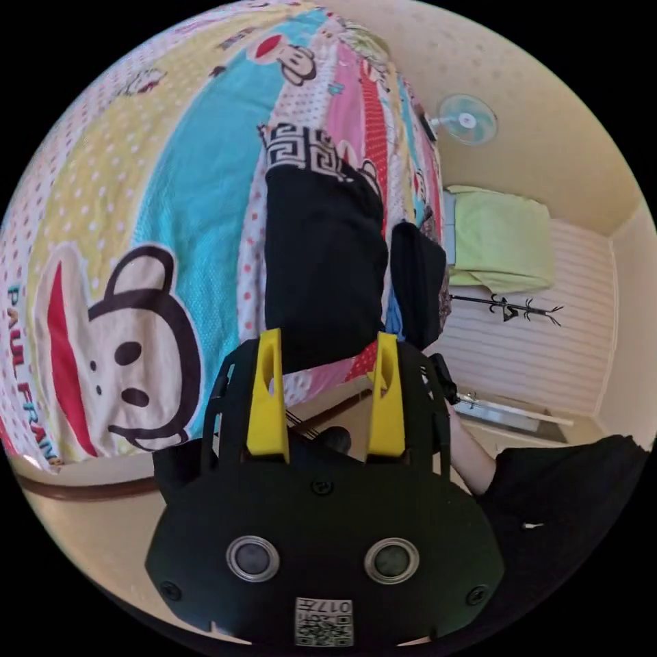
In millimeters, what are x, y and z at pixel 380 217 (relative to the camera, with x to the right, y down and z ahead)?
(108, -268, 382)

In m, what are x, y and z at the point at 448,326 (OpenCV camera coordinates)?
(1.552, -0.131, 2.332)

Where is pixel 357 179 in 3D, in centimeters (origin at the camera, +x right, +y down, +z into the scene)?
(4.7, -29.8, 29.7)

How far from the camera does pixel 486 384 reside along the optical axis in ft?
6.818

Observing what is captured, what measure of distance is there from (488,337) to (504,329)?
249 mm

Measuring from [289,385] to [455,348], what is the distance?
105.96 inches

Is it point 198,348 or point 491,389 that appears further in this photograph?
point 491,389

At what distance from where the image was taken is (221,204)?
16.4 centimetres

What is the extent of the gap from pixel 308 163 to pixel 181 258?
224 mm

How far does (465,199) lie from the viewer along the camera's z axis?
1.535m

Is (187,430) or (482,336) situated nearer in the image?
(187,430)

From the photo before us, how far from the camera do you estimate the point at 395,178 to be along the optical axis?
0.462 metres

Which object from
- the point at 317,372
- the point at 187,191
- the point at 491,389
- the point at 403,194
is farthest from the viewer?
the point at 491,389

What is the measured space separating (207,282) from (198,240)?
0.150ft

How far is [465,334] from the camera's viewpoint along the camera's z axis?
2.222 m

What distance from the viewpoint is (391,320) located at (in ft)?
1.717

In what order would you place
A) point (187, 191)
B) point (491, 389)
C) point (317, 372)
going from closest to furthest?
point (187, 191), point (317, 372), point (491, 389)

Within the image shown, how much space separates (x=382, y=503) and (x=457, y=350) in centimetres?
283.4

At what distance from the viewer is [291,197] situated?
0.211 metres

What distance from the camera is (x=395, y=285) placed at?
1.701 ft

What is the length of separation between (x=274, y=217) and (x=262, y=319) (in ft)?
0.417

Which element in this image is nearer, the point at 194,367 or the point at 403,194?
the point at 194,367

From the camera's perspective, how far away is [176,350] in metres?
0.149
